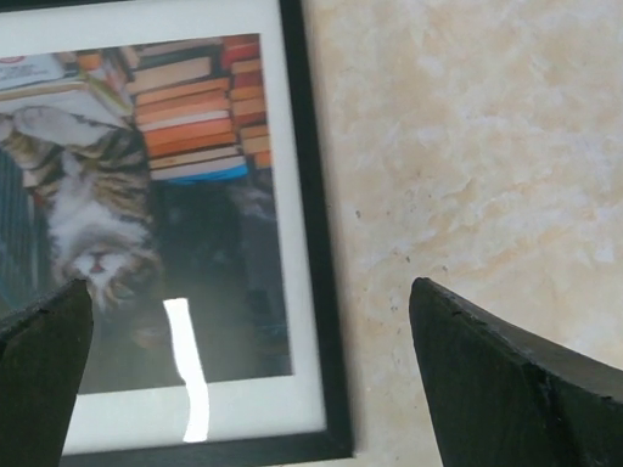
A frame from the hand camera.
What's the camera depth reading for point (9, 349)?
9.3 cm
What's the length of the vector from point (285, 189) to point (9, 349)?
36.4 cm
Measure the straight-line distance from point (177, 96) to point (460, 305).
39.4 cm
What's the distance to point (460, 305) from the camera position?
12.2 cm
In this picture, how far from the camera is point (381, 90)?
45.0 cm
How long would a straight line from point (49, 258) to point (208, 406) be?
18.3 cm
Quick one: depth of point (208, 406)?
42.5 cm
What is the distance between the camera and point (177, 96)?
45.8 cm
